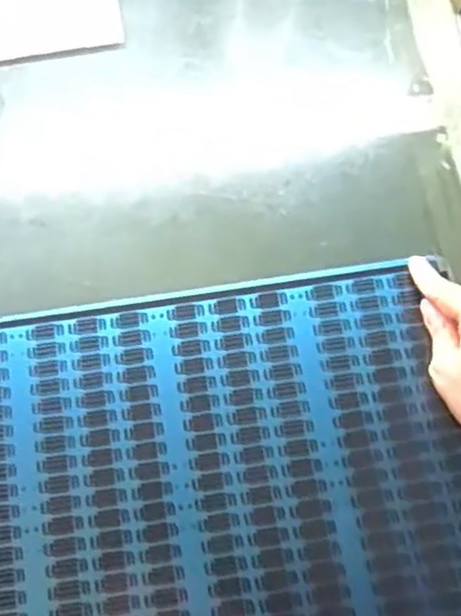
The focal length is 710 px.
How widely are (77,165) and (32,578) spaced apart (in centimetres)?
27.4

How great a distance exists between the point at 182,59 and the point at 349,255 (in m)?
0.197

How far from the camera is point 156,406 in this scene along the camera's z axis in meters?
0.456

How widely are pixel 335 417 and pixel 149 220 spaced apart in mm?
179

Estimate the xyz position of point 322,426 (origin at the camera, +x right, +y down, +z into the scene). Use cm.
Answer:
(5.7, 7.4, 46.2)

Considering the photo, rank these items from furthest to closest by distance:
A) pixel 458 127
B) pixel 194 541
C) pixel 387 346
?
pixel 458 127 → pixel 387 346 → pixel 194 541

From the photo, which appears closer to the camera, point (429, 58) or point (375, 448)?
point (375, 448)

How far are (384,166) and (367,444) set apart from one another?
195 mm

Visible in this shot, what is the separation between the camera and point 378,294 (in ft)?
1.609

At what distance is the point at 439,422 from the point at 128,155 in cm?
27.6

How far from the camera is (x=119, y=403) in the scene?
0.454 metres

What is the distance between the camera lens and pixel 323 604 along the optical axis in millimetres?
432

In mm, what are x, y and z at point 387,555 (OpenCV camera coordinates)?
(91, 144, 439)

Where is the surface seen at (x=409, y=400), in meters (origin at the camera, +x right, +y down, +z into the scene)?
(0.113, 0.058, 0.470)

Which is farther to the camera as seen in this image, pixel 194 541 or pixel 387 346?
pixel 387 346

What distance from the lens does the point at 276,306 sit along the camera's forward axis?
18.88 inches

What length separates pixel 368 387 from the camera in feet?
1.545

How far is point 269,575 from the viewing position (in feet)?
1.432

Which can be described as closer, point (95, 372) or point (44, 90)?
point (95, 372)

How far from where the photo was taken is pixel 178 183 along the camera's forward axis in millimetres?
497

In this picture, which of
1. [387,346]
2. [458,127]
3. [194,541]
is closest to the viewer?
[194,541]

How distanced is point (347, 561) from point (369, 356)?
0.412 ft

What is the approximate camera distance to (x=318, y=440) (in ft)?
1.508
